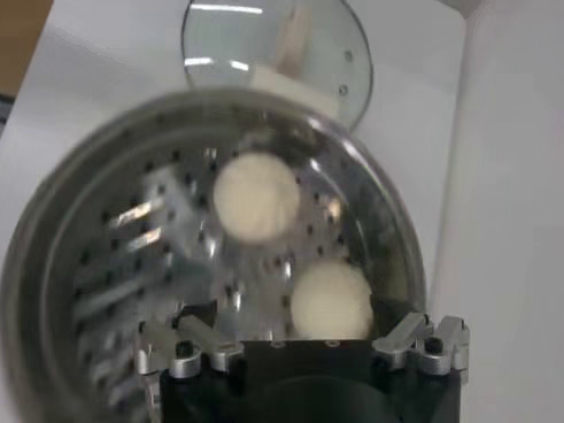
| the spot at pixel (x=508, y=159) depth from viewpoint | 0.521 meters. |
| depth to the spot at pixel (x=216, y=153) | 0.337 meters. |
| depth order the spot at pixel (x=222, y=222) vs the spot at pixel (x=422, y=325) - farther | The spot at pixel (x=222, y=222). |
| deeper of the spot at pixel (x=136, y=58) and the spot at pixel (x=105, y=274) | The spot at pixel (x=136, y=58). |
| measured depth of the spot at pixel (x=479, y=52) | 0.632 meters. |
